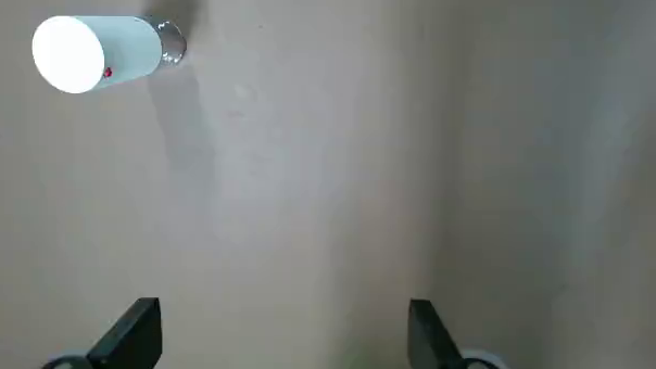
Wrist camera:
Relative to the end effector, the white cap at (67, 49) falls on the left.
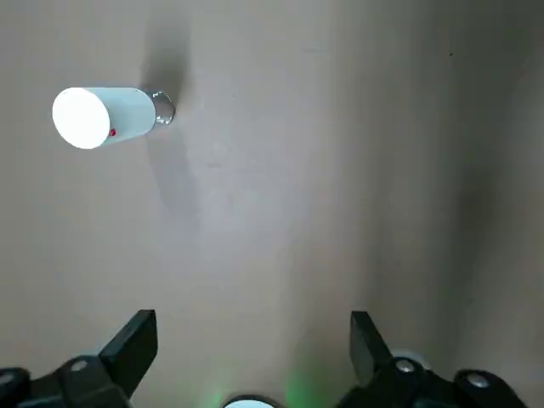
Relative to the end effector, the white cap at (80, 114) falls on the left.
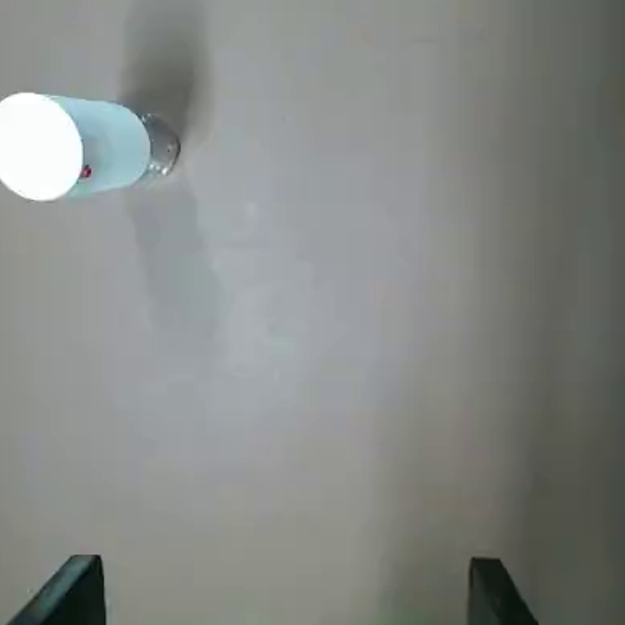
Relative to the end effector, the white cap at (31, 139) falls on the left.
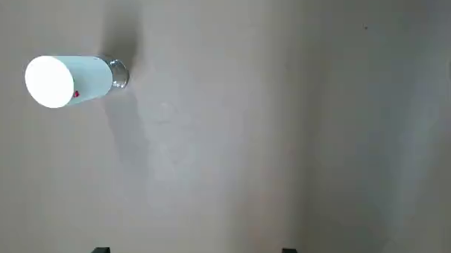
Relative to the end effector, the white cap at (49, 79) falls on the left.
